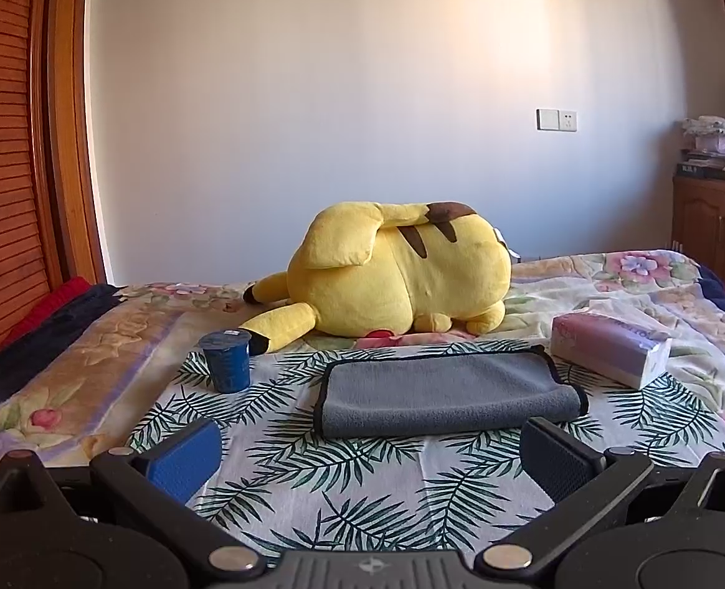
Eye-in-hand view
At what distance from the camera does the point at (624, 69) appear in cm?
156
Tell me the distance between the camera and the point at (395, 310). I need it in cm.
76
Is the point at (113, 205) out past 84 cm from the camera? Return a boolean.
True
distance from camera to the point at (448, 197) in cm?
177
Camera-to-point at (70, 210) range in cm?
158
